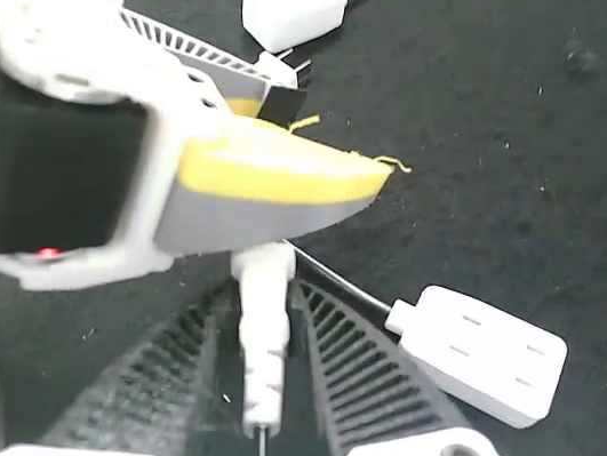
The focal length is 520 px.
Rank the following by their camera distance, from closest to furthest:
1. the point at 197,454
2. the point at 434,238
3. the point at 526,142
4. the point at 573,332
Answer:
the point at 197,454 < the point at 573,332 < the point at 434,238 < the point at 526,142

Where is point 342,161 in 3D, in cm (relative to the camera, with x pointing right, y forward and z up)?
(0.9, 12.3, 1.6)

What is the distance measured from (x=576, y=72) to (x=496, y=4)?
0.212 feet

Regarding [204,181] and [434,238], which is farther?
[434,238]

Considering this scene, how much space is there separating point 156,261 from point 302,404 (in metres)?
0.09

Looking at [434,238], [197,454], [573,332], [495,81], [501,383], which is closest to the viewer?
[197,454]

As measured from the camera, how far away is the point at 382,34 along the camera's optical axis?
284 mm

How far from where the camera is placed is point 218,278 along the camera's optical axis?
0.21m

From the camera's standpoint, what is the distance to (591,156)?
23.9cm

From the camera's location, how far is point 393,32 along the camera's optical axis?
0.28 meters

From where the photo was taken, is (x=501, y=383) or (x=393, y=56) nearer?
(x=501, y=383)

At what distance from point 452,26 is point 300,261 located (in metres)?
0.17

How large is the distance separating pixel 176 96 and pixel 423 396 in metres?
0.07

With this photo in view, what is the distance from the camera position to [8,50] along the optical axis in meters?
0.08

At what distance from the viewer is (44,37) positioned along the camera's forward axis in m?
0.08

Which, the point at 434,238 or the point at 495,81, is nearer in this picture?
the point at 434,238

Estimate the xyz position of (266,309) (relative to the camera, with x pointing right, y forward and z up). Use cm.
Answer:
(-0.9, 12.2, -1.9)

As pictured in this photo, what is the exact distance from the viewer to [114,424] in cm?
8.3

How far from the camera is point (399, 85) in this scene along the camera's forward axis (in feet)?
0.86

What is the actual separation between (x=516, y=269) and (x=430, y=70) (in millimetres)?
117

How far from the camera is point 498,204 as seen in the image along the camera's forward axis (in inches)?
8.88

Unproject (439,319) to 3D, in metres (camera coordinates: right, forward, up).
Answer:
(0.047, 0.180, -0.032)

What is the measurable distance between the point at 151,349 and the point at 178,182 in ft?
0.11
